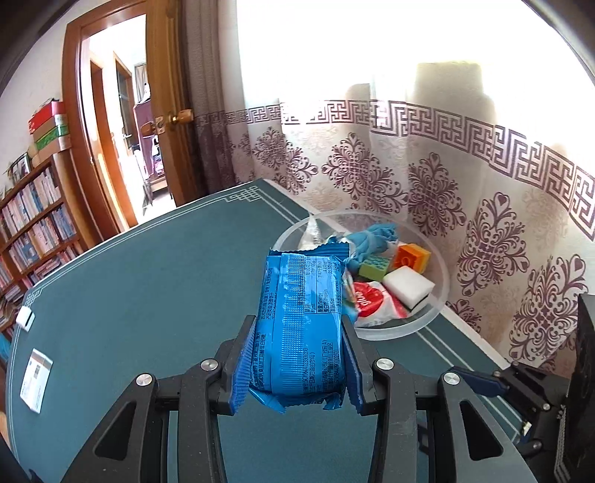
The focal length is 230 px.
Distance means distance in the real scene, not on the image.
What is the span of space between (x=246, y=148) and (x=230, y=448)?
89.0cm

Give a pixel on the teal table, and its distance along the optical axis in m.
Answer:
[149,290], 0.291 m

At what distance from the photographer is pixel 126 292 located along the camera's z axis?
0.287 m

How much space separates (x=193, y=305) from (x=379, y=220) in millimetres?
302

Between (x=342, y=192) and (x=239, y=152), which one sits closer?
(x=342, y=192)

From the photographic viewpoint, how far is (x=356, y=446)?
14.5 cm

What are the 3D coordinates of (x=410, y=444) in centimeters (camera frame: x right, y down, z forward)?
(2.9, 4.9, 4.1)

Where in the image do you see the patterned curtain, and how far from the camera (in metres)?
(483,208), 0.190 metres

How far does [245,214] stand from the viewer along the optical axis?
1.415 ft

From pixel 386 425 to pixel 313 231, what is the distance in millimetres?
250

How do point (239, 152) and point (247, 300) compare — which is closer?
point (247, 300)

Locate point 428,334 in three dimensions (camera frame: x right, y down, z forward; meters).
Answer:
(0.147, 0.083, 0.222)

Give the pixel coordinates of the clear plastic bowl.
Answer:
[423,317]

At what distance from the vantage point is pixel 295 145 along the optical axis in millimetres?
412

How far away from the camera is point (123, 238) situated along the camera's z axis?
0.402 meters

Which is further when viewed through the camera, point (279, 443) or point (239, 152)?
point (239, 152)

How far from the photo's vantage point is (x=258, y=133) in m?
0.610

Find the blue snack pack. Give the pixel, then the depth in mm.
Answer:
[301, 327], 106 mm

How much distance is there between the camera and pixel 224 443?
5.86 inches

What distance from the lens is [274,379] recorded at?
0.304 feet

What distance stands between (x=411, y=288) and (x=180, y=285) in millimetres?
304
